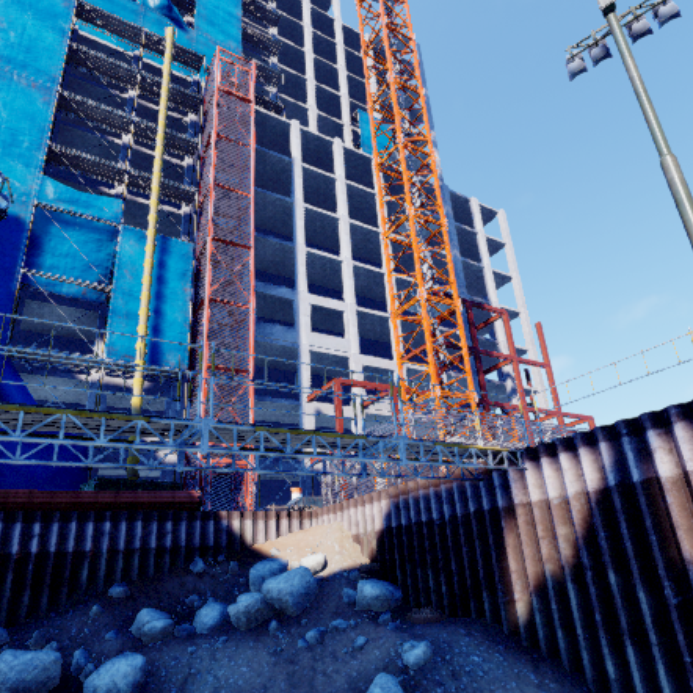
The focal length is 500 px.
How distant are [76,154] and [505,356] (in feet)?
101

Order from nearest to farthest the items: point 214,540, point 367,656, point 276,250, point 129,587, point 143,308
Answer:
1. point 367,656
2. point 129,587
3. point 214,540
4. point 143,308
5. point 276,250

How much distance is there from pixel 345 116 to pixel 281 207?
752 inches

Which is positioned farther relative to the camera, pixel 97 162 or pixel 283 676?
pixel 97 162

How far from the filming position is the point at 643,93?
12.4 m

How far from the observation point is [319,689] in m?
10.6

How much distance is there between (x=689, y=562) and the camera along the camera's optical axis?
27.9 feet

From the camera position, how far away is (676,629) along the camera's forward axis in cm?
848

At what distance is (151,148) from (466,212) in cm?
3099

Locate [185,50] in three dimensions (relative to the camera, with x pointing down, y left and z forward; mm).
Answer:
(-20539, 11207, 36232)

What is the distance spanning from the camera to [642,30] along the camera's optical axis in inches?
534

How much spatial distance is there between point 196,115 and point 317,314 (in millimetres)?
16170

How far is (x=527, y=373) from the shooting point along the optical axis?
2031 inches

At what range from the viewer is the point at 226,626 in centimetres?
1411

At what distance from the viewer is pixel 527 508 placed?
1168cm

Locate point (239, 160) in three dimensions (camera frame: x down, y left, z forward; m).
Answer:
(-13.07, 7.60, 36.36)

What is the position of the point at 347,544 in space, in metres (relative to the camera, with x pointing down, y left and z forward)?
(6.96, -0.03, 17.19)

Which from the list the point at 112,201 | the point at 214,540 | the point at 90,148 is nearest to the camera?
the point at 214,540

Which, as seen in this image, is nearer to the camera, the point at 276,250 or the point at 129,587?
the point at 129,587

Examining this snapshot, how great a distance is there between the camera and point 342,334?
40815mm

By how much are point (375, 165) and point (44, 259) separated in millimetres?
18763

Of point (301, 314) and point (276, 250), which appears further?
point (276, 250)

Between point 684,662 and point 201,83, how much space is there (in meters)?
42.2
